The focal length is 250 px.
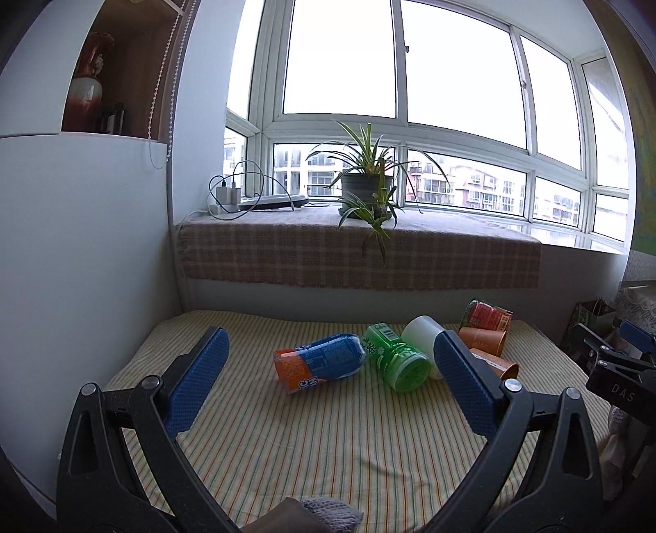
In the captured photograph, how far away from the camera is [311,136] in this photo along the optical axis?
3.773 ft

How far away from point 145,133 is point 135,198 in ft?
0.502

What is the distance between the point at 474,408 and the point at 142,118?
681 millimetres

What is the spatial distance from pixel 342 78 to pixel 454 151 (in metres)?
0.706

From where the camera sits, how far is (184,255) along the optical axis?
53.7 centimetres

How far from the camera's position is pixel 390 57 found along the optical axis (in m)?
1.027

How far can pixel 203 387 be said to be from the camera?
0.080 metres

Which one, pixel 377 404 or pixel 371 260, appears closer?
pixel 377 404

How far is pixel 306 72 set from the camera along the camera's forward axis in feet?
3.521

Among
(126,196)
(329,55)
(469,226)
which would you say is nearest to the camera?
(126,196)

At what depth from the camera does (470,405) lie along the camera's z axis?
0.223ft

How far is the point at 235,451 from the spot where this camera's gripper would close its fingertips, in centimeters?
22.8

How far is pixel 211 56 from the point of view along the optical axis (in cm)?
51.2

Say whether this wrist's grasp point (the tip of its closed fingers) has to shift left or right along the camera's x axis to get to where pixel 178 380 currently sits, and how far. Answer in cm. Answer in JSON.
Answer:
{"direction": "left", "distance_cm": 5.0}

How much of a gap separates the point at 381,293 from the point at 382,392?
254mm

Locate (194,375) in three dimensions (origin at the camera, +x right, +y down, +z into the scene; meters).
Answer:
(-0.048, 0.042, 0.076)

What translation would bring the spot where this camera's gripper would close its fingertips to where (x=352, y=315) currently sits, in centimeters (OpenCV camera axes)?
(5.5, 9.1, 42.9)

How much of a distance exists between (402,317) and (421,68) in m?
1.354

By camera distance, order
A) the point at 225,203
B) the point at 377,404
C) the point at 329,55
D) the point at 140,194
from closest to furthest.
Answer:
1. the point at 377,404
2. the point at 140,194
3. the point at 225,203
4. the point at 329,55

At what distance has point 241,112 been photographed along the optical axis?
993mm

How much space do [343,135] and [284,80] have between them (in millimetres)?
448

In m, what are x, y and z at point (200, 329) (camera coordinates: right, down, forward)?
(-0.260, 0.141, 0.452)

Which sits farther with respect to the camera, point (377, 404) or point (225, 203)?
point (225, 203)

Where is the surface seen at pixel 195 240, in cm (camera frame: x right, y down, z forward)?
(-30.7, -4.5, 52.7)

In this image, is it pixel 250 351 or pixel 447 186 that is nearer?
pixel 250 351

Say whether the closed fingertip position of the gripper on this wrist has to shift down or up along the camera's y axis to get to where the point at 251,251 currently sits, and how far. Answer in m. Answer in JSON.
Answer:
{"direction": "up", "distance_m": 0.053}

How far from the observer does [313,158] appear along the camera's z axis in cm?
123.7
